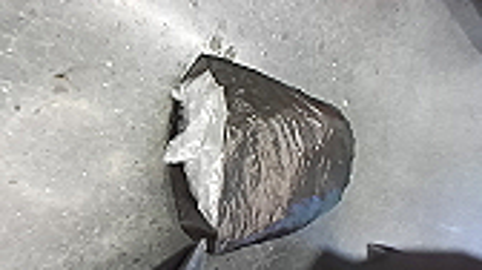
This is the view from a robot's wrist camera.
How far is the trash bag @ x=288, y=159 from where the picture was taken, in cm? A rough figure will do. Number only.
40
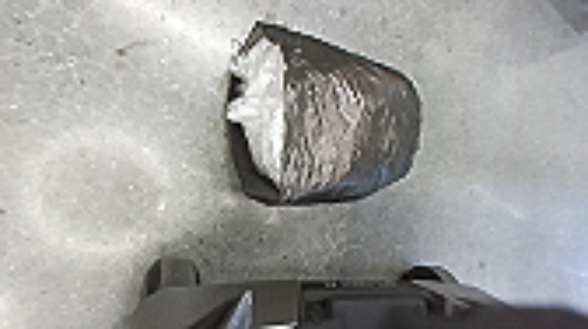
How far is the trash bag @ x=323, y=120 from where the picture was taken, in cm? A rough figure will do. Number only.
48
